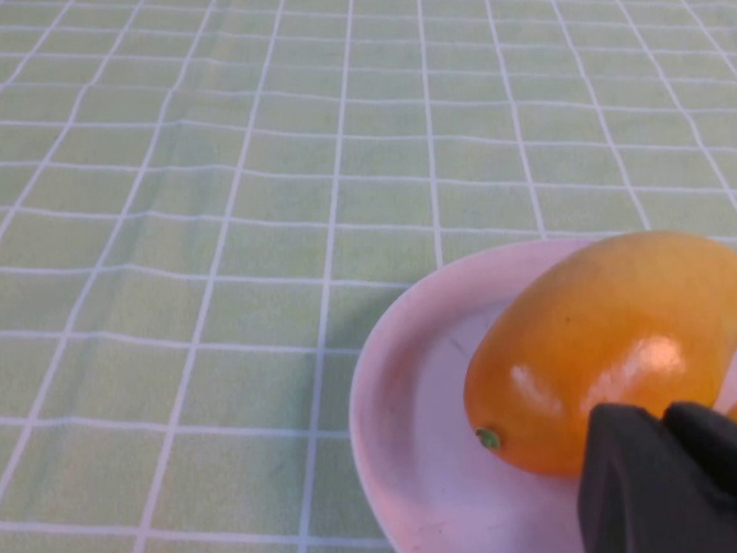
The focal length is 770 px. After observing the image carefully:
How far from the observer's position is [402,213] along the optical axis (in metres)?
0.357

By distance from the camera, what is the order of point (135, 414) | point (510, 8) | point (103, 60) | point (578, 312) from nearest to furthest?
1. point (578, 312)
2. point (135, 414)
3. point (103, 60)
4. point (510, 8)

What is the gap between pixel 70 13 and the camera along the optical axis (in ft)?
1.709

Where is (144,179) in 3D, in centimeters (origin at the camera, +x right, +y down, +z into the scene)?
(-10.8, -4.7, 37.3)

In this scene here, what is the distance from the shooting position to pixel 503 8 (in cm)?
54.3

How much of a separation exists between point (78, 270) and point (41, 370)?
5.6cm

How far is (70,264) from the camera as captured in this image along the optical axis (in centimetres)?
32.3

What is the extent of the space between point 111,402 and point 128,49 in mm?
290

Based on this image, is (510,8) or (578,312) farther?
(510,8)

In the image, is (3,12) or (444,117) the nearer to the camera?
(444,117)

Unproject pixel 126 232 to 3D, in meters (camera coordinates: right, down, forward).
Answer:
(-0.107, -0.019, 0.341)

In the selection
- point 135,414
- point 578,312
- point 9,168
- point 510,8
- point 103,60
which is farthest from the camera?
point 510,8

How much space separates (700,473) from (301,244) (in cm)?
26.0

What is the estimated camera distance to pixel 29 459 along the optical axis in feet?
0.812

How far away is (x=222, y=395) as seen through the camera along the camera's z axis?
0.270m

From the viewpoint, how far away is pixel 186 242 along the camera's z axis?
0.336 m

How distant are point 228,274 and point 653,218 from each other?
0.194m

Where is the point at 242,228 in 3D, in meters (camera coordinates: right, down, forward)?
(-0.056, -0.021, 0.345)

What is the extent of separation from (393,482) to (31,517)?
0.111 meters

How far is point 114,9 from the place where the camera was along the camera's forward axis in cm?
52.6

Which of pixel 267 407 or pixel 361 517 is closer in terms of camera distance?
pixel 361 517

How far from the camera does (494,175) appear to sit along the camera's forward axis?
38.3cm

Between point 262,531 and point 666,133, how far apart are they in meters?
0.308
